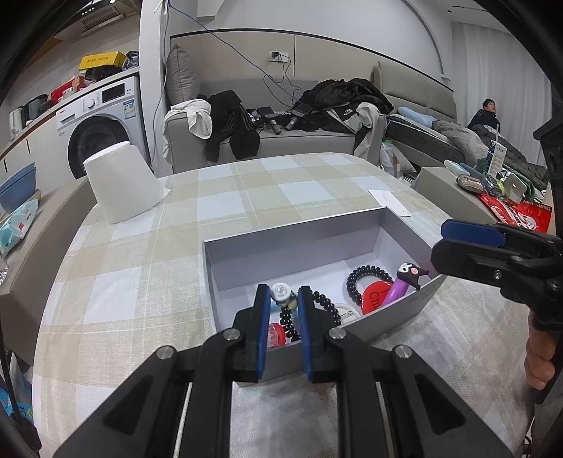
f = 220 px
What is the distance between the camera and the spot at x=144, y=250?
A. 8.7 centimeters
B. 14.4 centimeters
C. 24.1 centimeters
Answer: C
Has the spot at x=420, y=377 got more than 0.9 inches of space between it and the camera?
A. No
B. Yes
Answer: B
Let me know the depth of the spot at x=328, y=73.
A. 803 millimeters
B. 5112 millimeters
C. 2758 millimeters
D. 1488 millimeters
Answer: D
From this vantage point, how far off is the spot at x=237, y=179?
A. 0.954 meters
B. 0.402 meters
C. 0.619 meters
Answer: B
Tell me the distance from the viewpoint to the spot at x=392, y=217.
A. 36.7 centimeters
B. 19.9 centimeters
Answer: B
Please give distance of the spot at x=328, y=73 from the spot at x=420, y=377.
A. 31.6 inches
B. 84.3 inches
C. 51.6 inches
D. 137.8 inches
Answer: B
